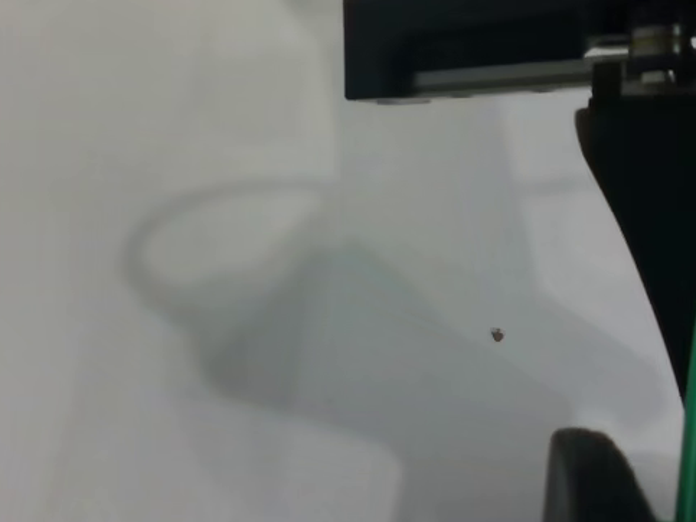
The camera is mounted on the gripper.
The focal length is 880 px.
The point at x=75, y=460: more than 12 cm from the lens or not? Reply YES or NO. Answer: YES
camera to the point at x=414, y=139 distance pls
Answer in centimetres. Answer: 31.0 cm
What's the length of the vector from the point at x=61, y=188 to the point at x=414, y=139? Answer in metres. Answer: 0.118 m
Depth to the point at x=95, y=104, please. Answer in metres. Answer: 0.297 m
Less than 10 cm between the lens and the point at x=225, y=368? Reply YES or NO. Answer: NO
